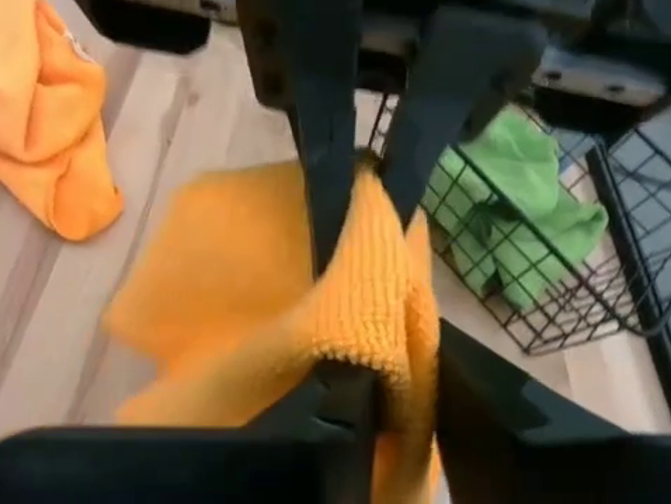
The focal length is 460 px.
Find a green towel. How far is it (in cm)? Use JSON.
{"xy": [497, 249], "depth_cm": 39.0}
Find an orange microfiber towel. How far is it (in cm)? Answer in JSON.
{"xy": [2, 69], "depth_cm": 31.1}
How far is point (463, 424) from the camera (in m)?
0.076
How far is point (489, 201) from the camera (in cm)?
38.0
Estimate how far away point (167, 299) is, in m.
0.144
